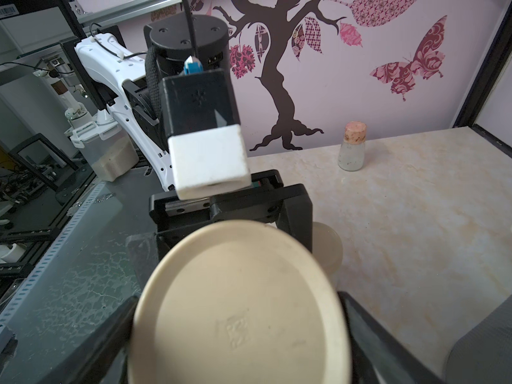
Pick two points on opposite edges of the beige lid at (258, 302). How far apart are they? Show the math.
Real size ≈ 7.2 cm
Edges: (139, 302), (339, 302)
Size in pixels = 339 − 139 = 200 px
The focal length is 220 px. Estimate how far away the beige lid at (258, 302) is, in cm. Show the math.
Distance = focal length × real size / size in pixels = 220 × 7.2 / 200 = 7.9 cm
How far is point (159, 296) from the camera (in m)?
0.080
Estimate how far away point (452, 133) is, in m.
0.604
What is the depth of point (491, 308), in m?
0.331
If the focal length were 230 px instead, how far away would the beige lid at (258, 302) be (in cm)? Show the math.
Distance = focal length × real size / size in pixels = 230 × 7.2 / 200 = 8.3 cm
